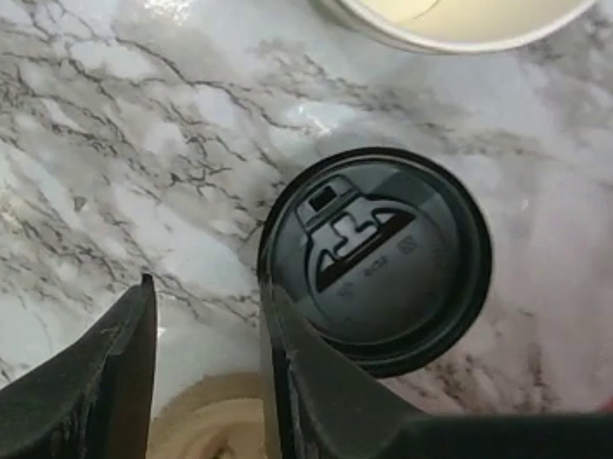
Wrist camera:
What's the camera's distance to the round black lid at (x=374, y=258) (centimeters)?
28.5 cm
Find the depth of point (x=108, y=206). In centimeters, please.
28.9 cm
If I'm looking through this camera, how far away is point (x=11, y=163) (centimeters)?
28.1 cm
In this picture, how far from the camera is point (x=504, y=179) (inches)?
12.0 in
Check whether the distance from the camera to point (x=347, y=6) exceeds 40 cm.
no
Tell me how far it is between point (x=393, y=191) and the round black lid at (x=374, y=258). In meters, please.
0.029 m
